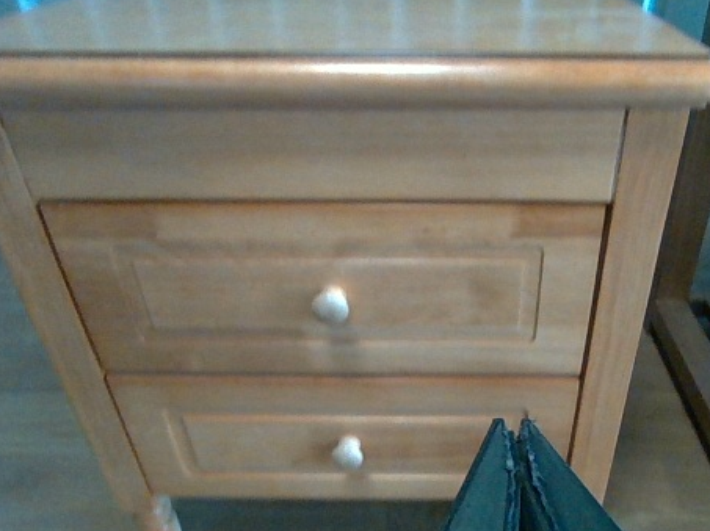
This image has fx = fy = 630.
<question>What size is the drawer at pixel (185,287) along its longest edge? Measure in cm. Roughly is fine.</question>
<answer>It measures roughly 36 centimetres.</answer>
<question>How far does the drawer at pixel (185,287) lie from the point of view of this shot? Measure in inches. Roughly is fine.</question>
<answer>Depth: 17 inches.</answer>
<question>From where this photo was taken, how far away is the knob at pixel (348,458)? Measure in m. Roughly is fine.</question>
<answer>0.51 metres from the camera.</answer>
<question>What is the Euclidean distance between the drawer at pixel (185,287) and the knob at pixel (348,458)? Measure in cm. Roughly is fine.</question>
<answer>About 19 centimetres, straight-line.</answer>
